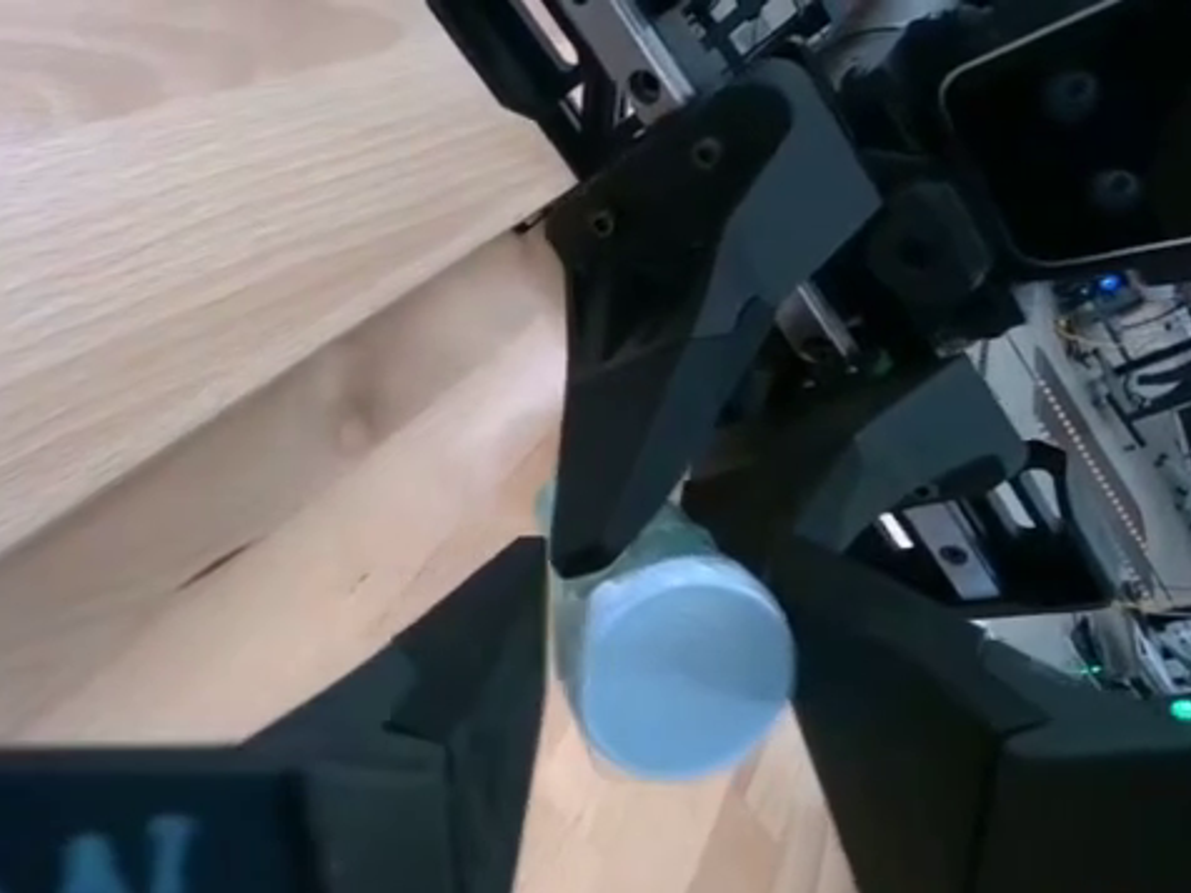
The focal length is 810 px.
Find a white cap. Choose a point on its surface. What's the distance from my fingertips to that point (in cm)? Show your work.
Where the fingertips would meet: at (670, 586), depth ≈ 10.9 cm
White cap: at (681, 679), depth ≈ 9.5 cm
Forward = object depth - fingertip depth = 9.5 - 10.9 = -1.4 cm
Right of the fingertips ≈ 0.0 cm
Down from the fingertips ≈ 0.9 cm
Total distance = √(forward² + right² + down²) = √((-1.4)² + 0.0² + 0.9²) = 1.7 cm
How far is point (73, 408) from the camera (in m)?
0.212
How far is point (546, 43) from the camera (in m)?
0.159
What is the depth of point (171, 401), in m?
0.232
